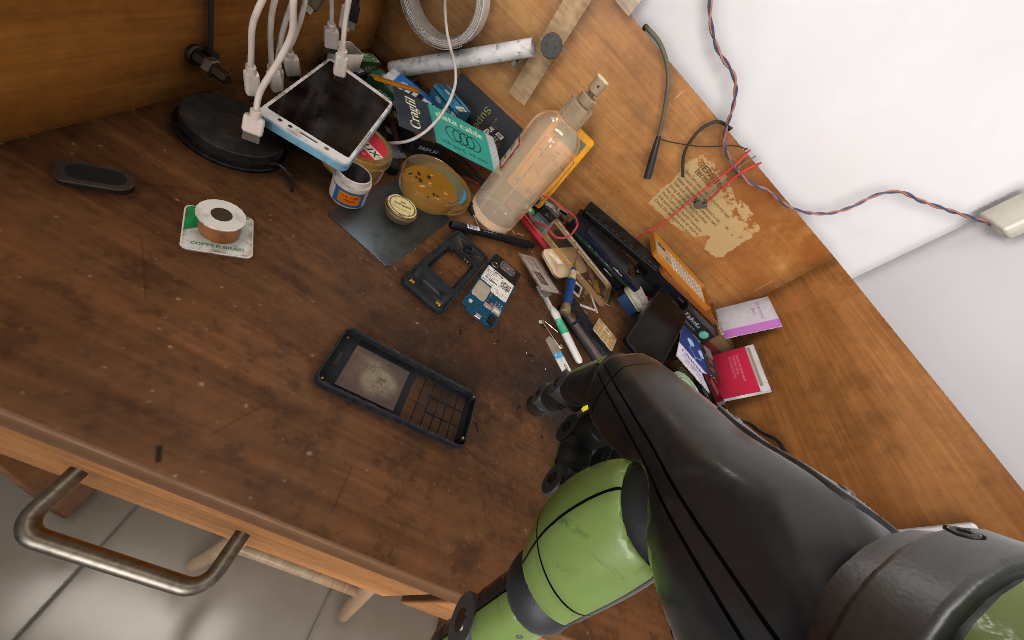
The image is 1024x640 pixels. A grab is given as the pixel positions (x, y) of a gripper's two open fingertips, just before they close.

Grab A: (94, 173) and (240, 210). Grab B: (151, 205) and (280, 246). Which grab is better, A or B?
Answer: B

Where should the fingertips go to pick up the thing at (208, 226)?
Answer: [[173, 219], [260, 237]]

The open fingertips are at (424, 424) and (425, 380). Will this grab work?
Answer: No

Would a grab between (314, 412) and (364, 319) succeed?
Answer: No

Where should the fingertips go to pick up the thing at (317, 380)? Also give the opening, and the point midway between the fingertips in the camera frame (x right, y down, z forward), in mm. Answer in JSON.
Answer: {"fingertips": [[384, 434], [418, 355]], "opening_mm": 74, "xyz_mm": [-86, 56, 283]}

